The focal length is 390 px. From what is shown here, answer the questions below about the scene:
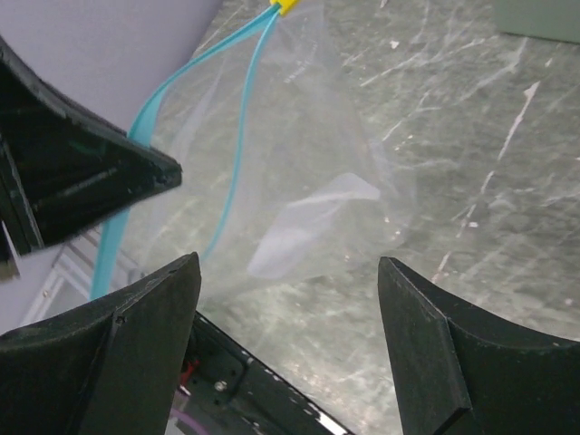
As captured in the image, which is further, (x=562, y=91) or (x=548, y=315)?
(x=562, y=91)

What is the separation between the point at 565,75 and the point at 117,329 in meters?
0.499

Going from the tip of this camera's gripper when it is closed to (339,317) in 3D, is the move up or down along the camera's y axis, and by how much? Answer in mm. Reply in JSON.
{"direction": "down", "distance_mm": 96}

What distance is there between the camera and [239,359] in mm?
480

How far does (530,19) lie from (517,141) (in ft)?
0.428

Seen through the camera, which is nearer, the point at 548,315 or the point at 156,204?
the point at 548,315

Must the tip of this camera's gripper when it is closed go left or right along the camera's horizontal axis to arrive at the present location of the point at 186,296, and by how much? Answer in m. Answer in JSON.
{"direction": "left", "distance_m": 0.034}

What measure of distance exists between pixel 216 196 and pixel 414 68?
1.031 ft

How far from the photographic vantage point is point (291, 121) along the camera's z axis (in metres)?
0.540

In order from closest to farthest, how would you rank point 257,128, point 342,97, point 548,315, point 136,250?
point 548,315 < point 342,97 < point 257,128 < point 136,250

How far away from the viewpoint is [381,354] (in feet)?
1.371

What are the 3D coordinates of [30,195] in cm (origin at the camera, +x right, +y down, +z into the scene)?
(-10.8, -0.9, 16.6)

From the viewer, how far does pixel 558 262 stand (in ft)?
1.216

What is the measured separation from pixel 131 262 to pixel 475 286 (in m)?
0.471

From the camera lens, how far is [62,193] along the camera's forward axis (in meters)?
0.180

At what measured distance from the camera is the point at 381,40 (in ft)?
1.692

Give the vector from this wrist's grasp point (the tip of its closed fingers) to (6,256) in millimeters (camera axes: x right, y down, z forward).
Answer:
(-110, -3, 7)

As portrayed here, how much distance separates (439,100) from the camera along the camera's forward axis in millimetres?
462

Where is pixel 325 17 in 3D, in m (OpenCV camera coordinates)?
(0.052, -0.288, 0.562)

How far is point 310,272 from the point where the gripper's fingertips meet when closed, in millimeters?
330

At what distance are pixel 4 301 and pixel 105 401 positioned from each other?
682mm

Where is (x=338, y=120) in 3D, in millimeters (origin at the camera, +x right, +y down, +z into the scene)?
(63, -126, 510)

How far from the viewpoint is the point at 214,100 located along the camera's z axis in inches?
24.09

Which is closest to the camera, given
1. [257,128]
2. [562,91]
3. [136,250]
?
[562,91]

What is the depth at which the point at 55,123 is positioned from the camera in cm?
16.0

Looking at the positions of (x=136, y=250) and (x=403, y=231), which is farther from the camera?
(x=136, y=250)

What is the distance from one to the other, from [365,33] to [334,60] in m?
0.055
